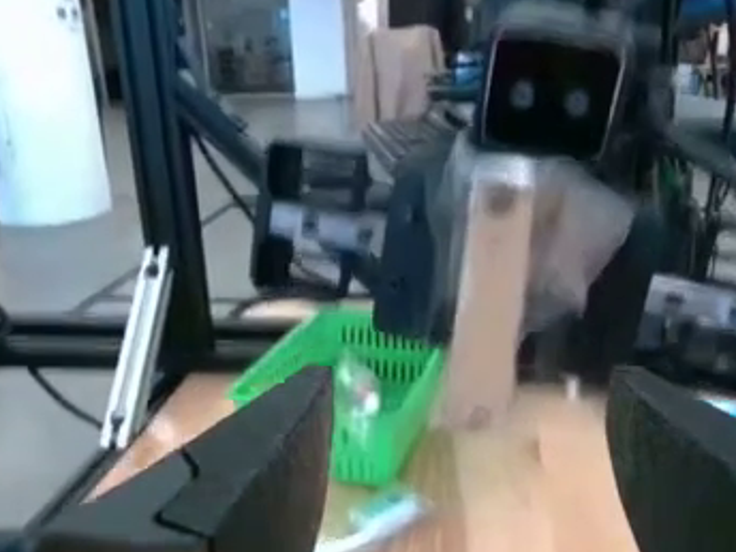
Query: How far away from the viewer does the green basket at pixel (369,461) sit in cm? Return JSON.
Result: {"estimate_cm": 41.0}
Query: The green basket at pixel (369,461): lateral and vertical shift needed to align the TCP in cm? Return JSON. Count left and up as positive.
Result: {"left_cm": 3.2, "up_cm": -19.2}
